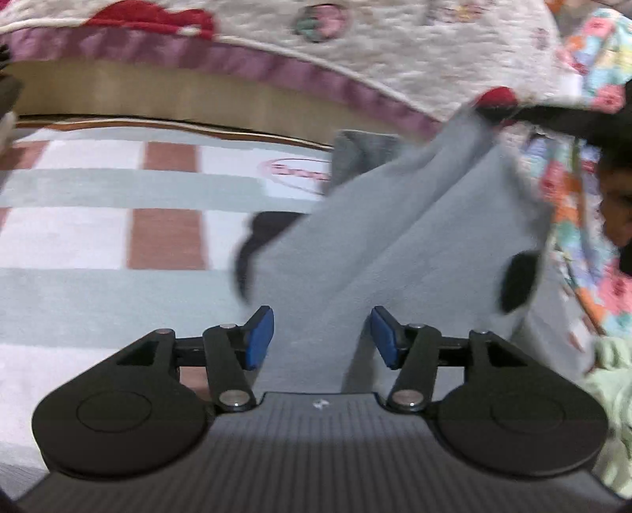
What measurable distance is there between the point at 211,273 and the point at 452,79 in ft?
1.699

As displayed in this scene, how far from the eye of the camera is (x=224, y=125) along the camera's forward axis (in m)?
0.398

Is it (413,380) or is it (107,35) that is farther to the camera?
(107,35)

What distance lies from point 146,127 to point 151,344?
0.349 metres

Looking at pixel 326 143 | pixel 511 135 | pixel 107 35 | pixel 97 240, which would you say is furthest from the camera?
pixel 511 135

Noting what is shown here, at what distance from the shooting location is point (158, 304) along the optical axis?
181 mm

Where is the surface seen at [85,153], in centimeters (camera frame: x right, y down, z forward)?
(-26.0, -10.6, 24.5)

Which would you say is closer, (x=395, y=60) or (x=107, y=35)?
(x=107, y=35)

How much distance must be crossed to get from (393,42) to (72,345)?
0.522m

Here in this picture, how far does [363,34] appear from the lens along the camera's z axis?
13.66 inches

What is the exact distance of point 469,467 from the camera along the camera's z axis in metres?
0.037

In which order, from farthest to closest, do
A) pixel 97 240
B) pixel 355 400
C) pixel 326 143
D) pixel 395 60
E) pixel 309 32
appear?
pixel 326 143
pixel 395 60
pixel 309 32
pixel 97 240
pixel 355 400

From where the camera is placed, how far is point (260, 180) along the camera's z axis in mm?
334

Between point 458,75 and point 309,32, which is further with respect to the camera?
point 458,75

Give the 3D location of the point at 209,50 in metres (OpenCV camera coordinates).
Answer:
(-0.140, -0.257, 0.304)

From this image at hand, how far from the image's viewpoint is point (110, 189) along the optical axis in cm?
22.9

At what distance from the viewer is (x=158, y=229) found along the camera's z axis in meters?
0.225

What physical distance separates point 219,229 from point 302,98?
0.266 meters

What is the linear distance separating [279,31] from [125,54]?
0.685 feet

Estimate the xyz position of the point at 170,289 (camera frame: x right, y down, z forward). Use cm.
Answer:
(-10.5, 3.0, 19.3)

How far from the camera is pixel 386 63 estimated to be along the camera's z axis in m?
0.393

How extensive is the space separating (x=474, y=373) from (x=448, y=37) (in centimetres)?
53.1

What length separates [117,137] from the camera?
11.23 inches
